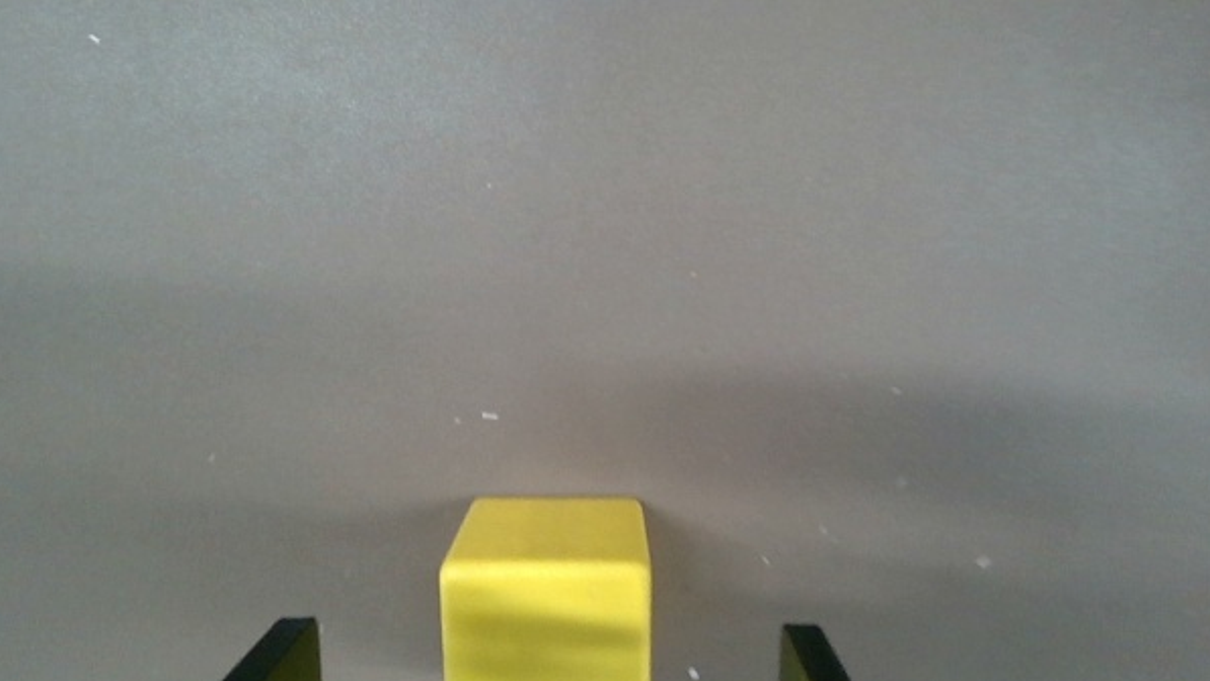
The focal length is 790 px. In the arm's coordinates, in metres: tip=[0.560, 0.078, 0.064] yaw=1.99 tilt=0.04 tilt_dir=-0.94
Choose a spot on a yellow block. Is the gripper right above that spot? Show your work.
Yellow block: pixel (546, 647)
Where the gripper would land: (566, 597)
Offset right in the image ≈ -0.004 m
Offset up in the image ≈ -0.012 m
Image right, in the arm's axes = (cos(yaw), sin(yaw)) = (cos(1.99), sin(1.99)) = (-0.407, 0.913)
Image up, in the arm's axes = (-sin(yaw), cos(yaw)) = (-0.913, -0.407)
Move = offset right × image right + offset up × image up = -0.004 × (-0.407, 0.913) + (-0.012) × (-0.913, -0.407) = (0.013, 0.001) m
Target = tip + move = (0.560, 0.078) + (0.013, 0.001) = (0.573, 0.079) m
Length of the move = √(0.013² + 0.001²) = 0.013 m
Lined up (within 0.02 m)? 0.013 < 0.02, so yes
